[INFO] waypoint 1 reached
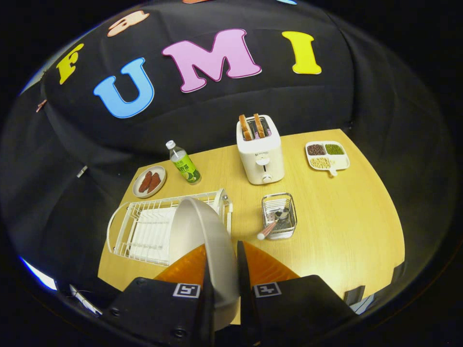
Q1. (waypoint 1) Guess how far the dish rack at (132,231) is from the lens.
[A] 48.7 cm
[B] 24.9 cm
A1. [A] 48.7 cm

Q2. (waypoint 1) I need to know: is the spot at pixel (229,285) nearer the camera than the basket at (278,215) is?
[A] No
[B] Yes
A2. [B] Yes

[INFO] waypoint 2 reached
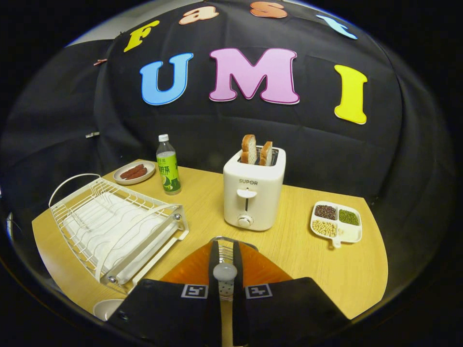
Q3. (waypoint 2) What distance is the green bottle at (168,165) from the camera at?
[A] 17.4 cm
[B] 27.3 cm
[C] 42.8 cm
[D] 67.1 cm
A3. [C] 42.8 cm

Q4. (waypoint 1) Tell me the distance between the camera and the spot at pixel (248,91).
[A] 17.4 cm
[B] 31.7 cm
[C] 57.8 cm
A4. [C] 57.8 cm

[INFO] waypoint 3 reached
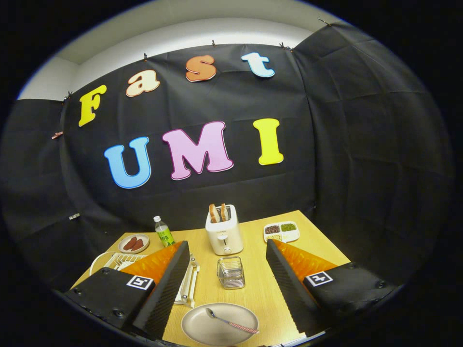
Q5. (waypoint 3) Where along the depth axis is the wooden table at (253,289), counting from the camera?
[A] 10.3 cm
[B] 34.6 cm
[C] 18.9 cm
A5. [B] 34.6 cm

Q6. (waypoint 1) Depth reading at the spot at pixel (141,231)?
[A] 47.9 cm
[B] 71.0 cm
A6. [A] 47.9 cm

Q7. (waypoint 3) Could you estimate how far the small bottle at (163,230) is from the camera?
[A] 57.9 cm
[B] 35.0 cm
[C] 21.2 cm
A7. [A] 57.9 cm

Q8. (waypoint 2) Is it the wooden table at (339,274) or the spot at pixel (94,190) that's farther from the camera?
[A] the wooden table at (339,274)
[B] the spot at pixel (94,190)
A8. [B] the spot at pixel (94,190)

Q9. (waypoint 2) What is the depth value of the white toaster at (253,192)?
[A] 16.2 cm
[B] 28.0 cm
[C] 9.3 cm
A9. [B] 28.0 cm

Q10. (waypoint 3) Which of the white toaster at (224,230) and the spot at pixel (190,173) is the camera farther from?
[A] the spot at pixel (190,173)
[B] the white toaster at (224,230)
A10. [A] the spot at pixel (190,173)

